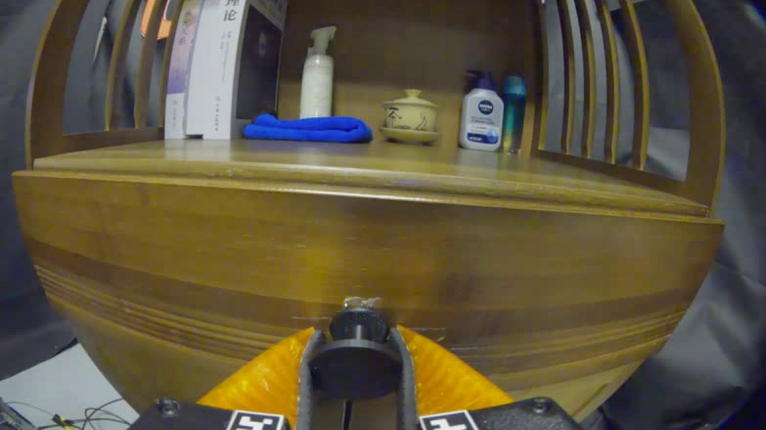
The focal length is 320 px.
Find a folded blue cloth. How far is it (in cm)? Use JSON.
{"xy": [307, 130], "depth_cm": 32.5}
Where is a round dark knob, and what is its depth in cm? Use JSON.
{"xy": [357, 354], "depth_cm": 10.4}
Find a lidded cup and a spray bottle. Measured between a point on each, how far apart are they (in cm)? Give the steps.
Lidded cup: at (411, 115), depth ≈ 38.2 cm
Spray bottle: at (316, 74), depth ≈ 39.9 cm
Offset across the image ≈ 14.8 cm
Depth offset = 39.9 − 38.2 = 1.7 cm
Total distance = √(offset across the image² + depth offset²) = √(14.8² + 1.7²) = 14.9 cm
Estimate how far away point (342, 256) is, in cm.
13.7
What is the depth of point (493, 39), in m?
0.409
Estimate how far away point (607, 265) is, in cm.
13.5
